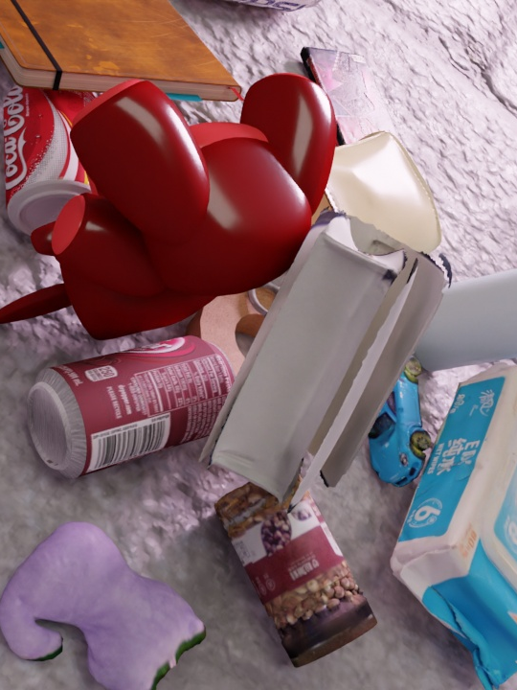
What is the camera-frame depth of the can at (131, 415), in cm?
51.6
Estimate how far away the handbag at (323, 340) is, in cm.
50.4
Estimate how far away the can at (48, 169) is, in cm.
57.4
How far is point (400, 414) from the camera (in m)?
0.60
